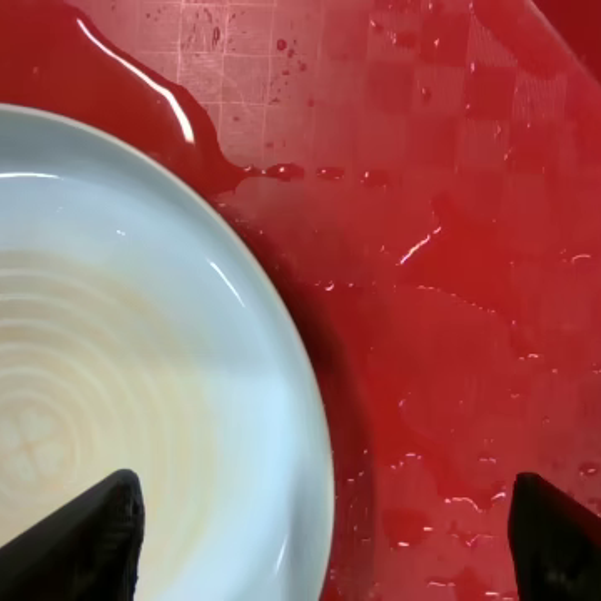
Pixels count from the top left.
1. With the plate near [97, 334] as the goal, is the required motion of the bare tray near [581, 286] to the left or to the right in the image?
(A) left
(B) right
A
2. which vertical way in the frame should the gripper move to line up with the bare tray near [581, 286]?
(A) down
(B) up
B
